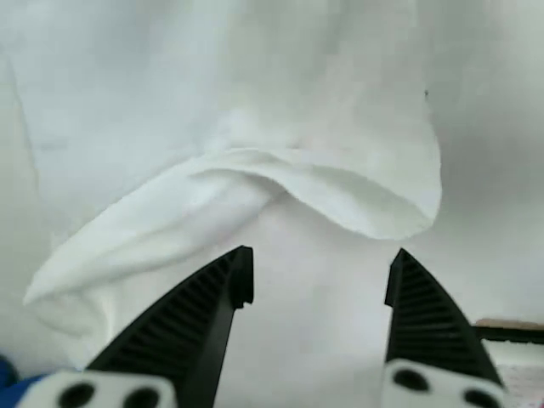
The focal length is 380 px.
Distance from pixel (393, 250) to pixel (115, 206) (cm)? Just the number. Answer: 14.5
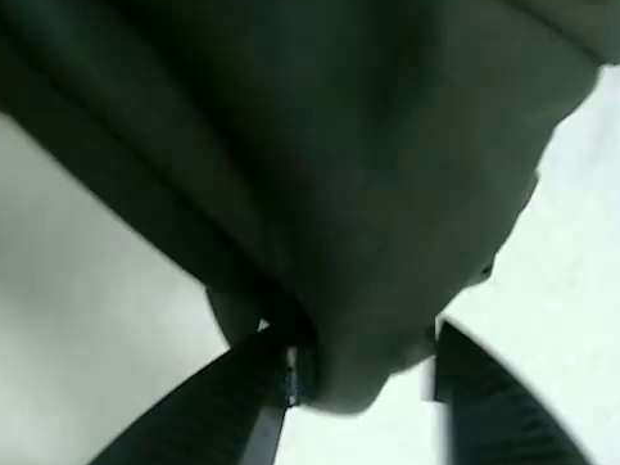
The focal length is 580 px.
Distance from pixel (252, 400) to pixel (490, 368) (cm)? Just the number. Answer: 4.6
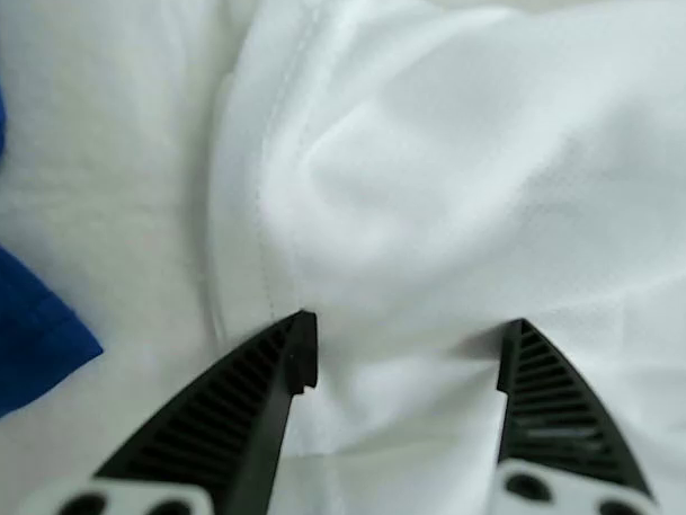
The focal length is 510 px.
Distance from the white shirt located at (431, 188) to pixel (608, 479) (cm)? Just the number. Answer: 6.6
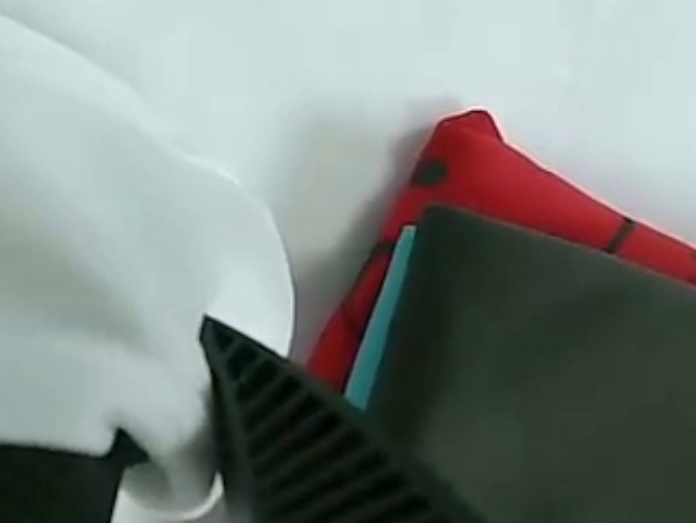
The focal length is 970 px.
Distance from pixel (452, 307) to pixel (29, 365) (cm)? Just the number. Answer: 10.4
